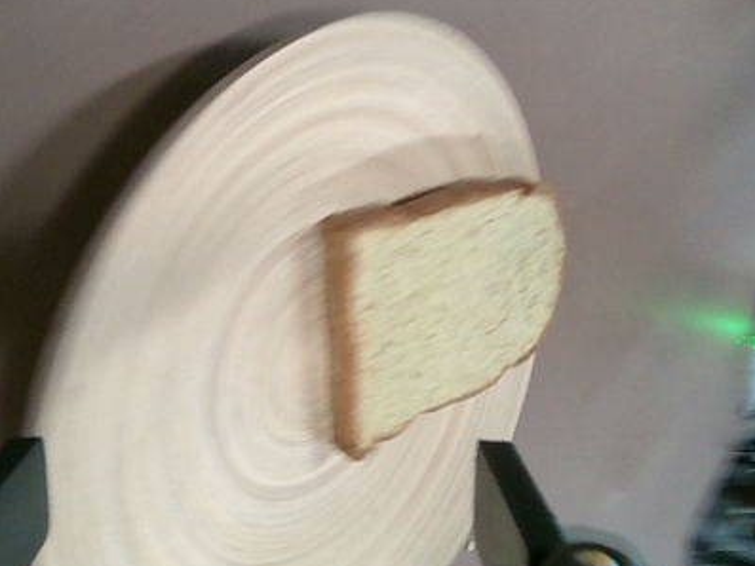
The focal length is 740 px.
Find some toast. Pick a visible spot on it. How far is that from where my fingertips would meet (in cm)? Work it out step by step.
Where the fingertips would meet: at (262, 485), depth: about 16.4 cm
Toast: at (444, 306), depth: about 35.0 cm
Forward = object depth - fingertip depth = 35.0 - 16.4 = 18.6 cm
Right of the fingertips: about 7.5 cm
Down from the fingertips: about -1.5 cm
Distance = sqrt(forward^2 + right^2 + down^2) = sqrt(18.6^2 + 7.5^2 + (-1.5)^2) = 20.1 cm
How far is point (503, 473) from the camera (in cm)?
13.3
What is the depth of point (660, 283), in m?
0.72
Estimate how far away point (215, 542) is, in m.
0.30
